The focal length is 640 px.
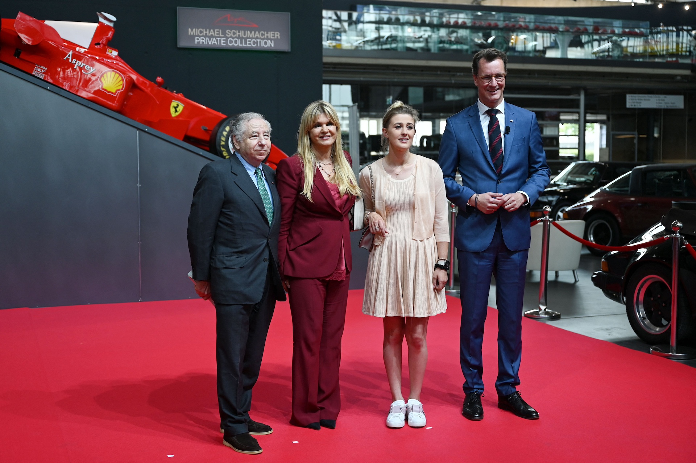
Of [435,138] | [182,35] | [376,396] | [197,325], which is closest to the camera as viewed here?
[376,396]

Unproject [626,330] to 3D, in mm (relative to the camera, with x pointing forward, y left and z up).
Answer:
(5504, -2406, -853)

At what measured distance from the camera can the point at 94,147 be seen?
635 centimetres

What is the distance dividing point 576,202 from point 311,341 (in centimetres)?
1024

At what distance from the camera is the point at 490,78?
11.2ft

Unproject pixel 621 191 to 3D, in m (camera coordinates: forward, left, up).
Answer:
(9.84, -4.23, 0.61)

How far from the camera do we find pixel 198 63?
841 centimetres

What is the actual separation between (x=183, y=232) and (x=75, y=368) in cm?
259

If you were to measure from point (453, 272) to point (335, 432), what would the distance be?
3.58m

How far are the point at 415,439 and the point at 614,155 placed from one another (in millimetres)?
23943

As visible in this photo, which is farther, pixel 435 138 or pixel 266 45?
pixel 435 138

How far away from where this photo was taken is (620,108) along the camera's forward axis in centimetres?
2398

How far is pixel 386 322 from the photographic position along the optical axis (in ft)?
11.1

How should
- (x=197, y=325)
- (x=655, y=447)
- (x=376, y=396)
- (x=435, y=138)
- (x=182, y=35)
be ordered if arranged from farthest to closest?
(x=435, y=138)
(x=182, y=35)
(x=197, y=325)
(x=376, y=396)
(x=655, y=447)

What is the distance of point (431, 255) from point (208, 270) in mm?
1146

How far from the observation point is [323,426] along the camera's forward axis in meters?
3.27

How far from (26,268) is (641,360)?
5467 mm

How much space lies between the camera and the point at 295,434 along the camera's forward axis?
316 centimetres

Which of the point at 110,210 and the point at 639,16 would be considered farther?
the point at 639,16

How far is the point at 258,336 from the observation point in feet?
10.5

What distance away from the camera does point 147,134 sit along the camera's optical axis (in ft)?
21.3

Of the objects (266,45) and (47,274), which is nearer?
(47,274)

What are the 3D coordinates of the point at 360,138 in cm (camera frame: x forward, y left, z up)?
(2023, -40, 296)
